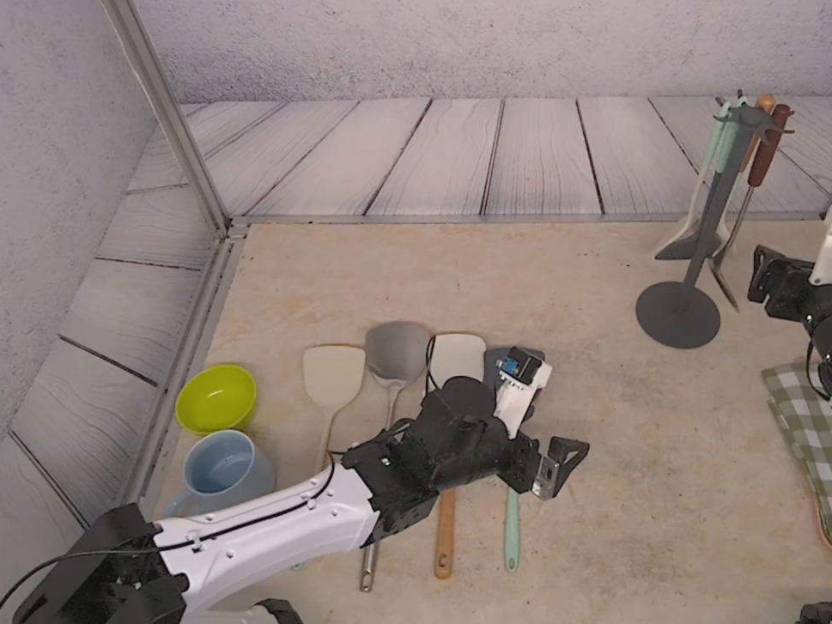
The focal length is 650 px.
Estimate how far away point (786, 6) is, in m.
0.961
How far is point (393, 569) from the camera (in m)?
0.834
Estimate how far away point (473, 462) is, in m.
0.670
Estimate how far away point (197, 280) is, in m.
1.207
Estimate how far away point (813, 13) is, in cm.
97.0
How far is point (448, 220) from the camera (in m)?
1.254
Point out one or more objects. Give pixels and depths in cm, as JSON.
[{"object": "lime green bowl", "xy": [216, 397], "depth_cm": 97.8}]
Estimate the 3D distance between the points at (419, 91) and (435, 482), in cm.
66.5
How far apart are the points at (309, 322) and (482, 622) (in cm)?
54.1
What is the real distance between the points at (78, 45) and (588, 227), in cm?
85.1
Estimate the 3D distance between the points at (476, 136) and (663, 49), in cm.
33.8
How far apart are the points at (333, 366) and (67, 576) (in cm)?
55.8
